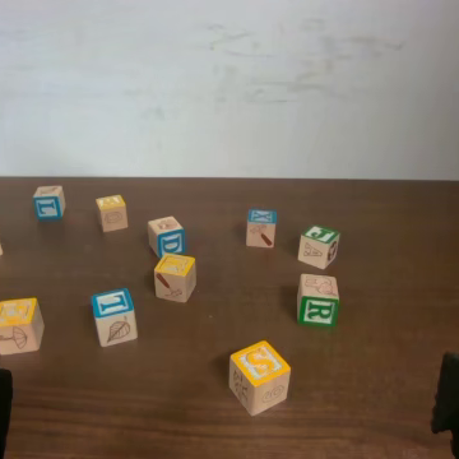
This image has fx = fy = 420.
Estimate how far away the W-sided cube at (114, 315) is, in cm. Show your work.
True span ~ 4.1 cm
Opposite edges: (109, 292), (120, 342)
Span in the image = sqrt((120 - 109)**2 + (342 - 292)**2) = 51 px
Distance from the camera = focal length * true span / span in the image = 420 * 4.1 / 51 = 33.8 cm
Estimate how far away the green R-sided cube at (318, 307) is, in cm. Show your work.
True span ~ 4.1 cm
Opposite edges: (318, 276), (318, 325)
Span in the image = 325 - 276 = 49 px
Distance from the camera = focal length * true span / span in the image = 420 * 4.1 / 49 = 35.1 cm
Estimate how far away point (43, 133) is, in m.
0.60
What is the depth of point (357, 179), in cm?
61.2
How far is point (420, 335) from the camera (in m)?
0.33
